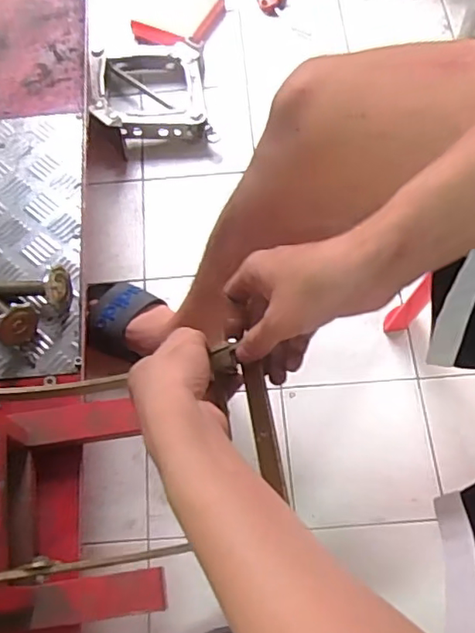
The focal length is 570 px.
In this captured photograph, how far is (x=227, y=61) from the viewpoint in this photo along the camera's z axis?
107.9 centimetres

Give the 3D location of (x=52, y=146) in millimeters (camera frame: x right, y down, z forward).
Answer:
(-252, -230, 782)

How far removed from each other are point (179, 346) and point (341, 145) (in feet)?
0.571

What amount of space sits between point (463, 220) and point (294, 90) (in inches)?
6.15

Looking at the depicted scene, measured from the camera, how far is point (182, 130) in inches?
38.80

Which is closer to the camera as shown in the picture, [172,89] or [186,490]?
[186,490]

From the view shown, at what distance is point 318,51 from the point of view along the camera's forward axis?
1.120 m

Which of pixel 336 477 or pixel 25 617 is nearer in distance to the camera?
pixel 25 617

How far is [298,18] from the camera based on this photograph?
3.659ft

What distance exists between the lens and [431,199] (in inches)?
12.75

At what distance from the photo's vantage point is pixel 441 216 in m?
0.325

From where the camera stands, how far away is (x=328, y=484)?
76.4cm

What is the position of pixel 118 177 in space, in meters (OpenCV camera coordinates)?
(-0.203, -0.235, 0.978)

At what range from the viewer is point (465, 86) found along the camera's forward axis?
1.182ft

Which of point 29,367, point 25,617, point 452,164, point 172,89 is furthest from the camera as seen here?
point 172,89

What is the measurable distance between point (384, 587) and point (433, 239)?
0.523 meters

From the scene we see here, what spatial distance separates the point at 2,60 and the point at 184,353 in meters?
0.712

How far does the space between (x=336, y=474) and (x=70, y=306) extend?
1.368ft

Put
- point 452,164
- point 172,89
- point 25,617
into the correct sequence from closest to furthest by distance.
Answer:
point 452,164 < point 25,617 < point 172,89

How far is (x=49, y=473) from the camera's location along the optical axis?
0.594 m

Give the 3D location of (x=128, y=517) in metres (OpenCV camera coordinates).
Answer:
(-0.145, 0.269, 0.736)

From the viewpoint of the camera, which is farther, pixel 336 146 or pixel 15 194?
pixel 15 194

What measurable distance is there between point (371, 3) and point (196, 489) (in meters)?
1.150
